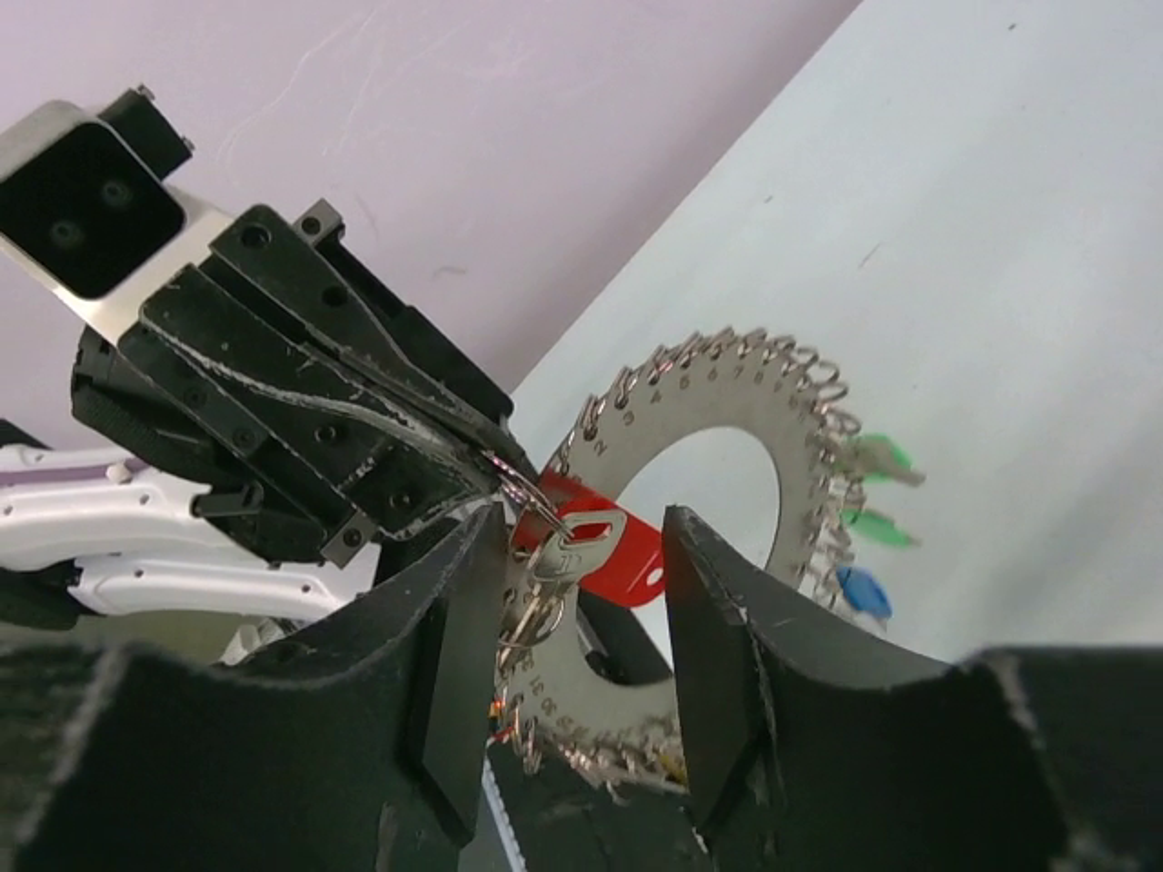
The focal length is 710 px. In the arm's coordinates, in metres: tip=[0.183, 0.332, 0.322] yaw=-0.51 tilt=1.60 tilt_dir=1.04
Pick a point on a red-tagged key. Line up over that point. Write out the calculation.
Red-tagged key: at (627, 580)
Going straight down, the gripper lands at: (996, 809)
Offset right in the picture ≈ -0.013 m
Offset up in the picture ≈ 0.005 m
Picture right, in the arm's axes = (cos(yaw), sin(yaw)) = (cos(-0.51), sin(-0.51)) = (0.873, -0.488)
Picture up, in the arm's axes = (-sin(yaw), cos(yaw)) = (0.488, 0.873)
Move = offset right × picture right + offset up × picture up = -0.013 × (0.873, -0.488) + 0.005 × (0.488, 0.873) = (-0.009, 0.011) m
Goal = tip + move = (0.183, 0.332) + (-0.009, 0.011) = (0.174, 0.343) m
Distance to move = √((-0.009)² + 0.011²) = 0.014 m
Lined up before the move (within 0.02 m)? 0.014 < 0.02, so yes
